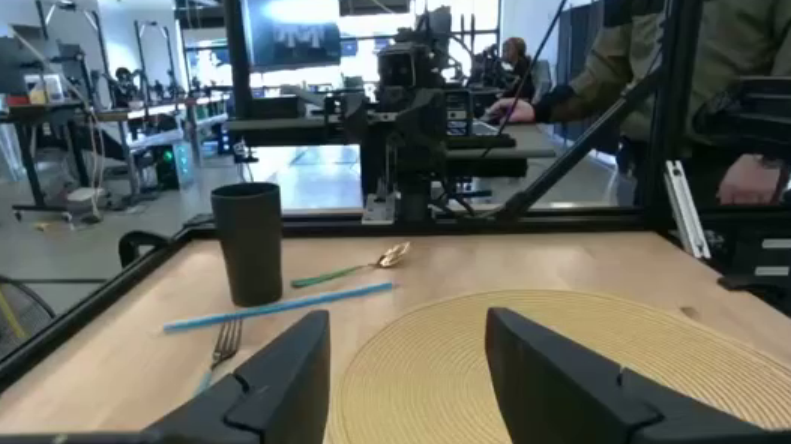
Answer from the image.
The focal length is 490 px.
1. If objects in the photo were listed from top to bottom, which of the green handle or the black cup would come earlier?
The black cup
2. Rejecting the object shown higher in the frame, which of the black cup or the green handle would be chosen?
The green handle
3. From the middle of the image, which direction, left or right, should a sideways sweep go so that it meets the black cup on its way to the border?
Left
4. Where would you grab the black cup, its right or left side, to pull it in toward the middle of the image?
Right
